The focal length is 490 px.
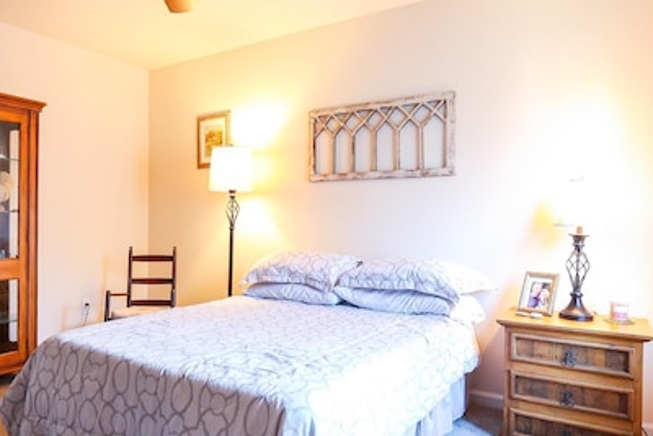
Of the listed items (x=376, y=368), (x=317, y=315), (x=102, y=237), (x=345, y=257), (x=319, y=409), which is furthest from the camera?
(x=102, y=237)

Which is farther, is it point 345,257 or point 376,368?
point 345,257

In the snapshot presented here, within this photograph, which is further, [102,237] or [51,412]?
[102,237]

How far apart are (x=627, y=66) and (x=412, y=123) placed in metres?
1.16

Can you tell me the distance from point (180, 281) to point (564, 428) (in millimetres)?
3094

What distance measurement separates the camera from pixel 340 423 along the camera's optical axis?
1.51m

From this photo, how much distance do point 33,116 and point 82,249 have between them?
121 cm

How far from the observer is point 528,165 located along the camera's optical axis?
302 cm

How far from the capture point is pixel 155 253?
4.49 m

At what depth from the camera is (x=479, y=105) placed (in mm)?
3155

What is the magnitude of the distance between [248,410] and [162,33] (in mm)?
3165

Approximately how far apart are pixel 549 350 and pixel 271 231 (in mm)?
2106

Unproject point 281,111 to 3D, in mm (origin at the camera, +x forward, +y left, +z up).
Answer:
(3840, 369, 829)

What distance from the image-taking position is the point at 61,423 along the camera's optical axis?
73.6 inches

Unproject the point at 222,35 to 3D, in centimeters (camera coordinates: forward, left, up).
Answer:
(377, 82, 142)

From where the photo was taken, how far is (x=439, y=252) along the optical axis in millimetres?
3243

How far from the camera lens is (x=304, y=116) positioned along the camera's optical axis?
12.3 ft

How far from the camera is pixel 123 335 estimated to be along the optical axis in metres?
2.04

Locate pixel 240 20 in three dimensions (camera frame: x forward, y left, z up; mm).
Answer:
(3512, 633, 1421)

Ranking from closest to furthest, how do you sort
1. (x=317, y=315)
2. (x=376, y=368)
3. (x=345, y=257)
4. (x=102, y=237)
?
1. (x=376, y=368)
2. (x=317, y=315)
3. (x=345, y=257)
4. (x=102, y=237)

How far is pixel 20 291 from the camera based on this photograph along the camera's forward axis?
3.12 meters

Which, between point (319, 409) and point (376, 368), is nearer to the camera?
point (319, 409)

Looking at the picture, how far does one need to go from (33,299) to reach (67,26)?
2.03 meters
